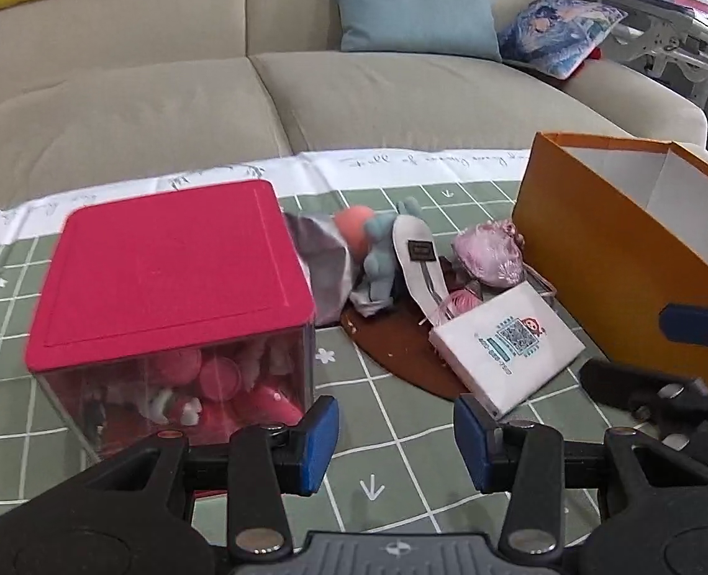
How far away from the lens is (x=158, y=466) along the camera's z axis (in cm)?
8.0

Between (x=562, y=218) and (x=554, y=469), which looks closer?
(x=554, y=469)

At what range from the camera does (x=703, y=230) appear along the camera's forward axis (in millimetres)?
383

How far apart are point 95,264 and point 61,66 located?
1072mm

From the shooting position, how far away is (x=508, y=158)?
58.7 cm

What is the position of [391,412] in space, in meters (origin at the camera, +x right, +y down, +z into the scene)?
(0.022, 0.074, 0.269)

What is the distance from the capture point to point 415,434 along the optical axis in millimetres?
258

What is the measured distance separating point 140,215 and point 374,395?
0.558 ft

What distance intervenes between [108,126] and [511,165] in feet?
1.93

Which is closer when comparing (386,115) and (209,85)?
(386,115)

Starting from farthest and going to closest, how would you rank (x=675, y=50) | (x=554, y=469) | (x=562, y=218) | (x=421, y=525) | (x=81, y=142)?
(x=675, y=50), (x=81, y=142), (x=562, y=218), (x=421, y=525), (x=554, y=469)

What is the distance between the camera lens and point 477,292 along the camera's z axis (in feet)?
1.12

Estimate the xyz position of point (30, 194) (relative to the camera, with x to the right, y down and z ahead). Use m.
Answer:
(-0.406, -0.116, 0.466)

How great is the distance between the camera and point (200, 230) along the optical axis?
0.663 ft

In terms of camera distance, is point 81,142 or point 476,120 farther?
point 476,120

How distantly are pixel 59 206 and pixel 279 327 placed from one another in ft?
1.39

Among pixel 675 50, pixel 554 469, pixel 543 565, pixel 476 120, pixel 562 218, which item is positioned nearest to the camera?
pixel 543 565

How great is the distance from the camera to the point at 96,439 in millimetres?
175

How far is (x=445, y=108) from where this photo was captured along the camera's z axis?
708 millimetres

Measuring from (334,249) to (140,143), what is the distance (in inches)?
15.91

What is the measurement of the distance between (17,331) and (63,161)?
33.5 cm

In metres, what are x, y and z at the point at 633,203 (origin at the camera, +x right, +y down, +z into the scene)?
(0.184, -0.057, 0.264)

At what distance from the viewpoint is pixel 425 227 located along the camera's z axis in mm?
337
